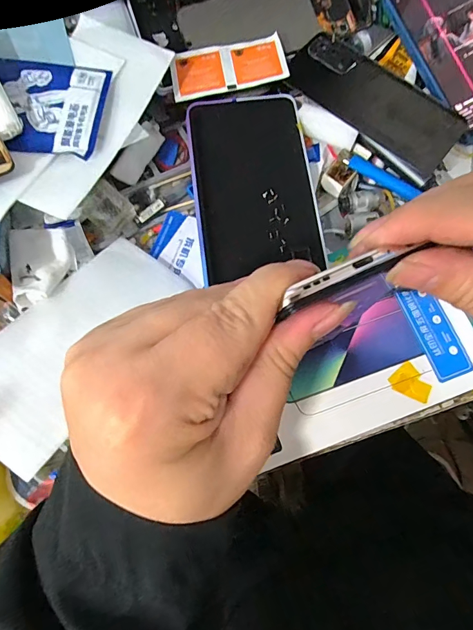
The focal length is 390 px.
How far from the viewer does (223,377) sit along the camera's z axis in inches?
4.74

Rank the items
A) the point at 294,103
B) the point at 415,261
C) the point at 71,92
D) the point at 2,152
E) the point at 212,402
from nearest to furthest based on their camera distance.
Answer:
the point at 212,402
the point at 415,261
the point at 2,152
the point at 71,92
the point at 294,103

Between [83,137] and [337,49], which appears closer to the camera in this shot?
[83,137]

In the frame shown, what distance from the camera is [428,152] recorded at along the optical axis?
315 mm

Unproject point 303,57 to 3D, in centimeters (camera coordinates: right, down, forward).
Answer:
(5.9, -22.8, 34.1)

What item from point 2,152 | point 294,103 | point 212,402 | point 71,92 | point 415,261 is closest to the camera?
point 212,402

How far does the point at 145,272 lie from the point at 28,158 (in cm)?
11.4

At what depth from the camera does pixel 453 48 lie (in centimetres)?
33.9

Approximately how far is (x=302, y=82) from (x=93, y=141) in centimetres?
18.3

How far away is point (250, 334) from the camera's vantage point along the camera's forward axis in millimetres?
127

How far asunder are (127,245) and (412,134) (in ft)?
0.819

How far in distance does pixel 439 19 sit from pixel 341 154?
0.490 feet

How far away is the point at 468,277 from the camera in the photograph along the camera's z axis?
5.51 inches

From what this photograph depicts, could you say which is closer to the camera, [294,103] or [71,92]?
[71,92]

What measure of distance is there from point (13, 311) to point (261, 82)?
27.7cm

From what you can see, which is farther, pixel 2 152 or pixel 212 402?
pixel 2 152

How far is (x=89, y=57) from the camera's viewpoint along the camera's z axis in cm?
30.9

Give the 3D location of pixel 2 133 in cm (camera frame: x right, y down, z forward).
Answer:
(-16.3, -12.6, 26.8)

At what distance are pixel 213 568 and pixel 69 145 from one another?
28.2 centimetres

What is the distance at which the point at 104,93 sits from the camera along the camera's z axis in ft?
0.980

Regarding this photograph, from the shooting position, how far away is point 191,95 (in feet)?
1.103

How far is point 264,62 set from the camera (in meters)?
0.336

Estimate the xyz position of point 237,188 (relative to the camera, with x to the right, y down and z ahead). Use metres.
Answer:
(0.001, -0.107, 0.325)
